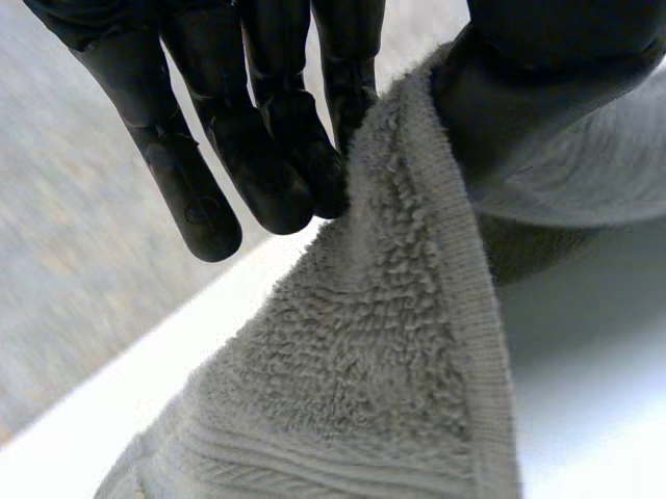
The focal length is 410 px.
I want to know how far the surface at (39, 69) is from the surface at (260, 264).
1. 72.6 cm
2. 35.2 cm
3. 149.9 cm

2. 35.2 cm

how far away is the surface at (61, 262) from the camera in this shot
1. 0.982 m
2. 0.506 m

2. 0.506 m

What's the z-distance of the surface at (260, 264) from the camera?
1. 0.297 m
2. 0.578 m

2. 0.578 m

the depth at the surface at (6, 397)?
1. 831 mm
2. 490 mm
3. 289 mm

2. 490 mm

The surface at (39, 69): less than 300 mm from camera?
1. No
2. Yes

1. No

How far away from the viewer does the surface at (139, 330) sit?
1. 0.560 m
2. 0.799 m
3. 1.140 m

1. 0.560 m

